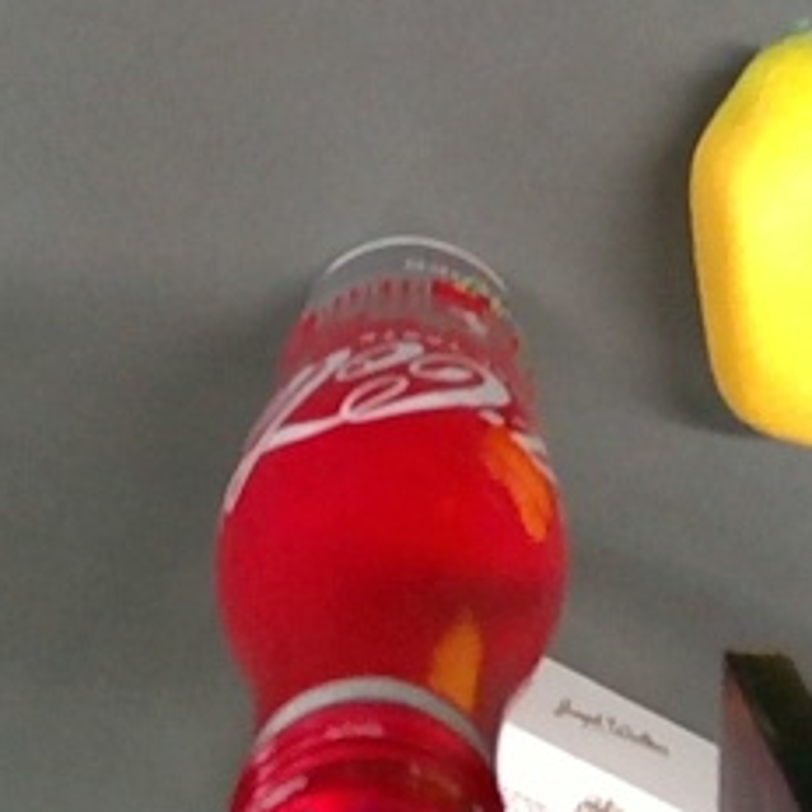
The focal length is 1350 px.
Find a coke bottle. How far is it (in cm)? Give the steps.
Location: (390, 554)
Opposite edges: (232, 642), (547, 642)
Size in the image = 547 - 232 = 315 px
Physical size ≈ 4.2 cm
Depth = focal length × physical size / size in the image = 1350 × 4.2 / 315 = 18.0 cm
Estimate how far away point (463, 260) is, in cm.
29.7
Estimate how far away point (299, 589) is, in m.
0.175
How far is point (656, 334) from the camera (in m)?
0.303
